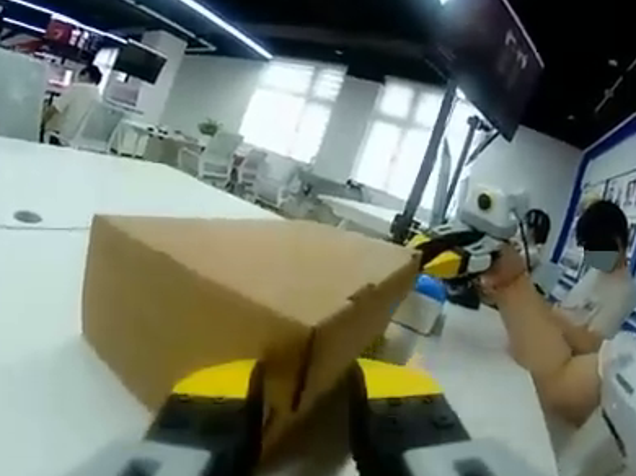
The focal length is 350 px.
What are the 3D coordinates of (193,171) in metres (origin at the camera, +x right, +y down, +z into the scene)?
(-1.278, -0.668, 3.306)

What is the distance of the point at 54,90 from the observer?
211.5cm

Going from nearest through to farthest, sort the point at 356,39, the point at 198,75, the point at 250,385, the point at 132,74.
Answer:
1. the point at 250,385
2. the point at 132,74
3. the point at 356,39
4. the point at 198,75

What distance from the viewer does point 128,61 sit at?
2802mm

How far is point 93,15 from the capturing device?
3.865 metres

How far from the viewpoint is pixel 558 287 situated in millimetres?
2965

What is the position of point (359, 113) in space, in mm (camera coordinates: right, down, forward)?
(612, -1777, 4666)

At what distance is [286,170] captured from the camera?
4.177 m

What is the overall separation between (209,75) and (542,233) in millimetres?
5674

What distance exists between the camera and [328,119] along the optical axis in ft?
15.805

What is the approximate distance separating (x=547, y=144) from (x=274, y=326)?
4.962 metres

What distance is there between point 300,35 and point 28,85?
150.59 inches

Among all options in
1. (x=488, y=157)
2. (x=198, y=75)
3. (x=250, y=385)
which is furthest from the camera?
(x=198, y=75)

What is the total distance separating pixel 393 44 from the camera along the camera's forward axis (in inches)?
132.62

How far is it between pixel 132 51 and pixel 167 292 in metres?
3.770

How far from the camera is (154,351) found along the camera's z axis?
14.5 centimetres

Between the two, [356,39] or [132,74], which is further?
[356,39]

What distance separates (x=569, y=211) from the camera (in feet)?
11.739

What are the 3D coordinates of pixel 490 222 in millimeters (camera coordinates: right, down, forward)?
(232, -18, 421)

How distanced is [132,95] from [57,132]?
1360 mm

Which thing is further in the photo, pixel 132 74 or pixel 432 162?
pixel 132 74

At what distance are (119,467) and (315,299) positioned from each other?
0.319ft

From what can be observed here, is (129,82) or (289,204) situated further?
(289,204)
